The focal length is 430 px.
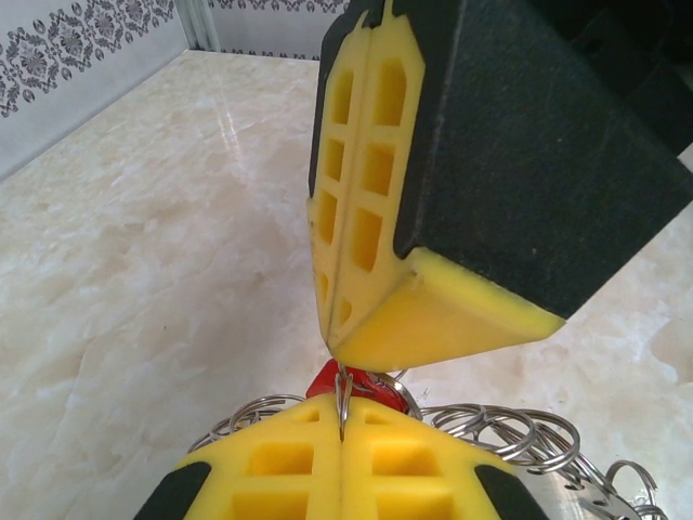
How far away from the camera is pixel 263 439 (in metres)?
0.072

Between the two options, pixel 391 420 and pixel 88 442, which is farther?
pixel 88 442

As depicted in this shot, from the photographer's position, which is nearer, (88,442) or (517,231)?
(517,231)

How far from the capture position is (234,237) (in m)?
0.369

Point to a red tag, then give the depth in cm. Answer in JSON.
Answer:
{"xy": [357, 381], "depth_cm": 9.9}

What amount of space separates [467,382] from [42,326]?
312 mm

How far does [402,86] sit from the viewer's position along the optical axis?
0.213 feet

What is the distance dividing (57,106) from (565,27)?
25.12 inches

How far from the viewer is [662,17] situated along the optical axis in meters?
0.063

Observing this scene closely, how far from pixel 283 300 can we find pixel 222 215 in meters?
0.121

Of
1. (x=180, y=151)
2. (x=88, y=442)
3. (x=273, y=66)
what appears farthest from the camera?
(x=273, y=66)

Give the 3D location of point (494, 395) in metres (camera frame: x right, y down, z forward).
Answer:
(0.093, 0.080, 0.256)

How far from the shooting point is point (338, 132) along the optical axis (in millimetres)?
83

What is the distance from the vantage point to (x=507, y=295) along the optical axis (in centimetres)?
6.5

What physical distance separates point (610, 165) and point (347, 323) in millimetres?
49

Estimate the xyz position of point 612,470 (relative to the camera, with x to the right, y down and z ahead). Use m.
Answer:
(0.144, 0.109, 0.222)

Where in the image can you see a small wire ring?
(341,397)

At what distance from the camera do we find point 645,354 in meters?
0.265

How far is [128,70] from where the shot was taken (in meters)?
0.619
